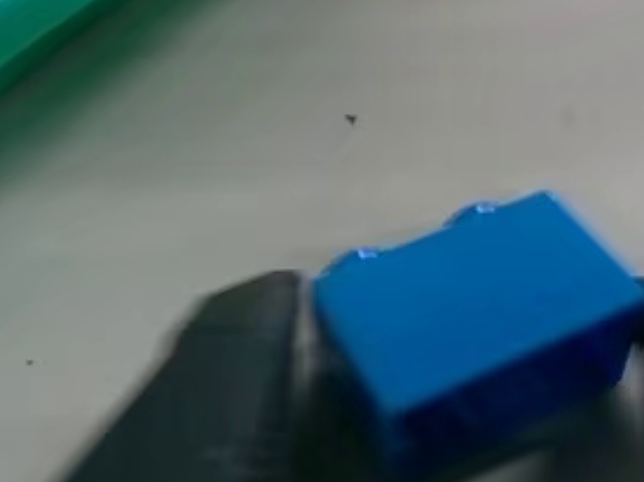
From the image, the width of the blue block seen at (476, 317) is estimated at 32 millimetres.
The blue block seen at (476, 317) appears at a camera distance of 101 millimetres.
